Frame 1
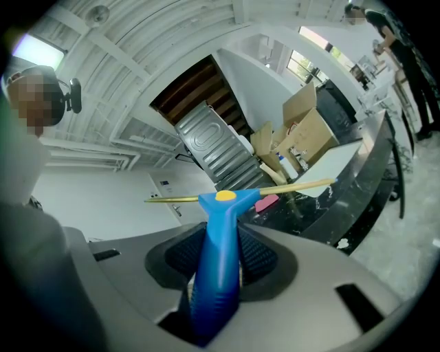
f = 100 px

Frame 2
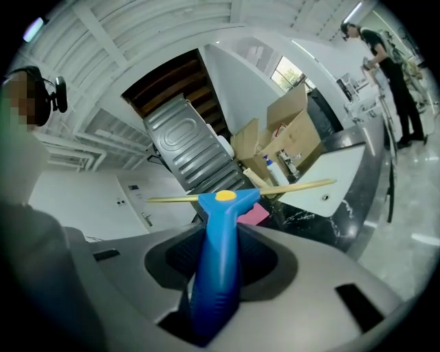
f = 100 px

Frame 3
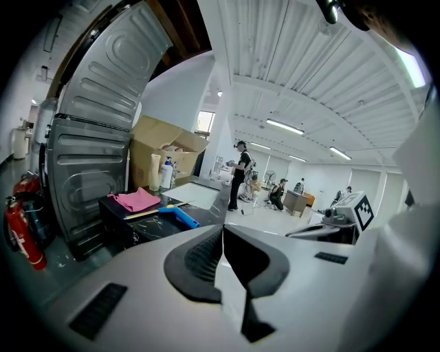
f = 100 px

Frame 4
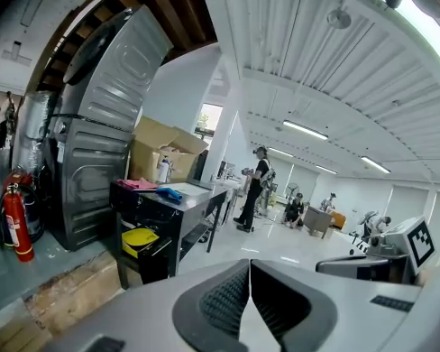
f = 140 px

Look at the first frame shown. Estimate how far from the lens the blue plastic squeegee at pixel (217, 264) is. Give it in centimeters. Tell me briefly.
Looks like 7.6cm.
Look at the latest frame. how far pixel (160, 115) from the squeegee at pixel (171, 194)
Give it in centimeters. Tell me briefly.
Close to 159.5cm.
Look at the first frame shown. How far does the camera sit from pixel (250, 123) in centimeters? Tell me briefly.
Depth: 226.7cm.
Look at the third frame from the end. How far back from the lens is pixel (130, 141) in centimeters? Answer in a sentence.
That's 152.0cm.
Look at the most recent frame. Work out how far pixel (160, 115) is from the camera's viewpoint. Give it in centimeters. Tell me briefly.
Around 185.4cm.
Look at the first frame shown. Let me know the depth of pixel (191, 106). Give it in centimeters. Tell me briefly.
Roughly 158.0cm.
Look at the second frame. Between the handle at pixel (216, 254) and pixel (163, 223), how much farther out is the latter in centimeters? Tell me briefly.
207.0cm more distance.
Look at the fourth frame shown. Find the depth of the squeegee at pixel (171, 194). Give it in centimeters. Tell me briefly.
Estimated at 71.0cm.
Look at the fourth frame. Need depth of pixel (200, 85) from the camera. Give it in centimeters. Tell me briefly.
Depth: 172.0cm.
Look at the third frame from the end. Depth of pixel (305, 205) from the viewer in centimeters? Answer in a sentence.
It's roughly 28.5cm from the lens.
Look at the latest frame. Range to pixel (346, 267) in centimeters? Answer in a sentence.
That's 10.2cm.
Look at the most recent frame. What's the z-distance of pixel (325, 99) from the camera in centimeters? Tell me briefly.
About 180.6cm.
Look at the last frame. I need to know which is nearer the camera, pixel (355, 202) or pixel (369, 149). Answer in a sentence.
Pixel (369, 149) is in front.
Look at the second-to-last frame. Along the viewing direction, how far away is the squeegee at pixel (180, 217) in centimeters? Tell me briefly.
About 33.0cm from the camera.
